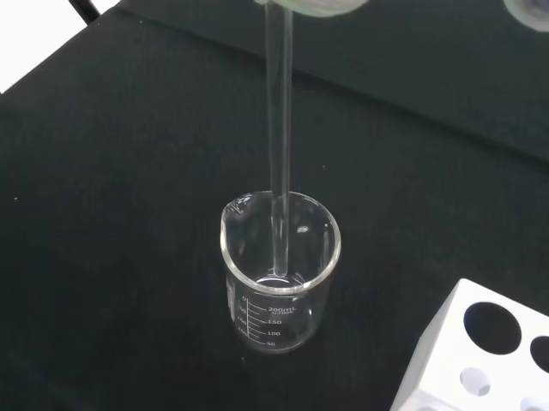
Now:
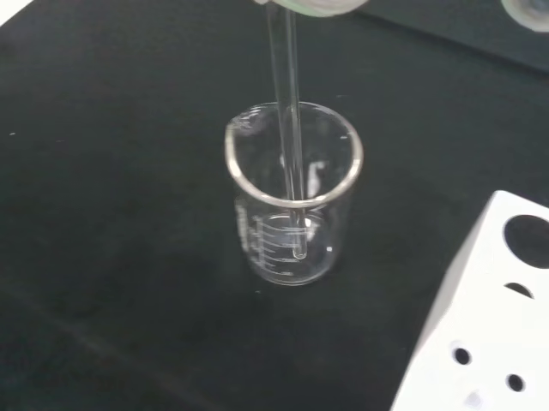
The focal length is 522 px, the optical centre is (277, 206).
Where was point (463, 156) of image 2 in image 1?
[434, 229]
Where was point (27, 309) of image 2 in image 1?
[26, 373]
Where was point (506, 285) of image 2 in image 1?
[464, 372]
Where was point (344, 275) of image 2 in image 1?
[324, 343]
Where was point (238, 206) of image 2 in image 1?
[228, 284]
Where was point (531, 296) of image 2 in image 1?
[487, 381]
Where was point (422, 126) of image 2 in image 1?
[397, 199]
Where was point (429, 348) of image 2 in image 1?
out of view
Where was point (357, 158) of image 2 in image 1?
[337, 249]
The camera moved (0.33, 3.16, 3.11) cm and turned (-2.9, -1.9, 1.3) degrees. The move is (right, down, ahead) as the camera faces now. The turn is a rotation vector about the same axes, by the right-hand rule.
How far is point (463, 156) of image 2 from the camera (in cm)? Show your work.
Same point in image 1: (434, 229)
Lens distortion: small
Corrected for the turn = (434, 229) rotated by (2.9, 1.9, -1.3) degrees = (453, 199)
Disparity in y = 199 - 156 = 43 px
Pixels from centre = 199 - 206 = -7 px
Depth = (focal length * move down - pixels from centre * move ahead) / disparity = (522 * 3.16 - (-7) * 3.11) / 43 = (1649.52 - (-21.77)) / 43 = 1671.29 / 43 = 38.9 cm
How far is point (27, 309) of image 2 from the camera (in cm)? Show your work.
Same point in image 1: (26, 373)
Lens distortion: small
Corrected for the turn = (26, 373) rotated by (2.9, 1.9, -1.3) degrees = (54, 347)
Disparity in y = 347 - 309 = 38 px
Pixels from centre = 347 - 206 = 141 px
Depth = (focal length * move down - pixels from centre * move ahead) / disparity = (522 * 3.16 - 141 * 3.11) / 38 = (1649.52 - 438.51) / 38 = 1211.01 / 38 = 31.9 cm
